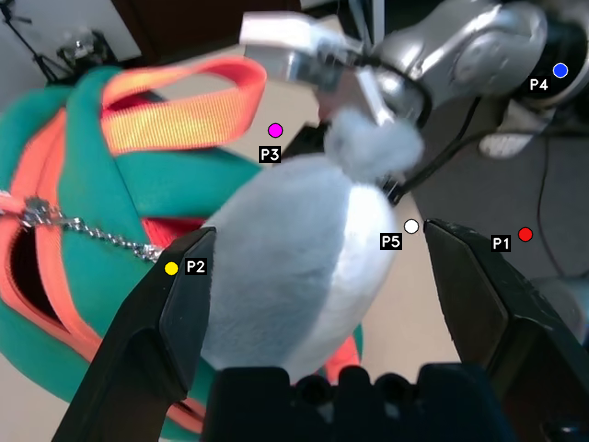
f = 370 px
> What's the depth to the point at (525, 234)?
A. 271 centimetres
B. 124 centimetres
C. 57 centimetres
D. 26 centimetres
B.
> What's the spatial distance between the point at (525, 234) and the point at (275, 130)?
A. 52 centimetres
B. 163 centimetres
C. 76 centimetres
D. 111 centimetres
D.
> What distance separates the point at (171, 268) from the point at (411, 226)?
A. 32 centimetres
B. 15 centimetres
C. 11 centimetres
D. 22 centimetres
A.
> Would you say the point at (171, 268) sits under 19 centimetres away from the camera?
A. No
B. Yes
B.
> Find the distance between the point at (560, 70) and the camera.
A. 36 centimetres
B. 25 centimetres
B.
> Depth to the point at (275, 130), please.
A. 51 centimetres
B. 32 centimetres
A.
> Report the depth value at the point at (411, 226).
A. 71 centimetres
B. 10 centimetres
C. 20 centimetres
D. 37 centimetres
D.
